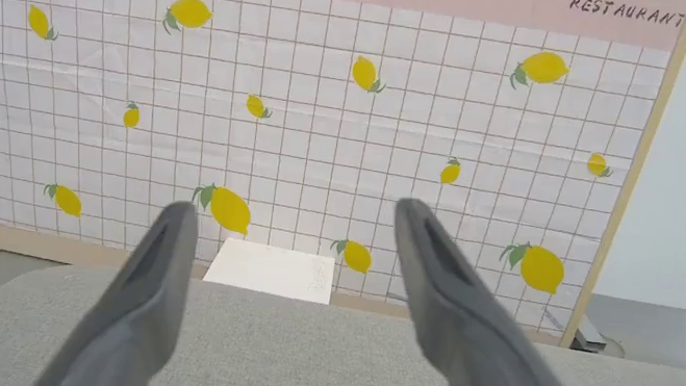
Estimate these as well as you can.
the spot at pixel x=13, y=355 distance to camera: 35 cm
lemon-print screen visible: Yes
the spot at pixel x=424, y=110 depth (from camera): 90 cm
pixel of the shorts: Not found
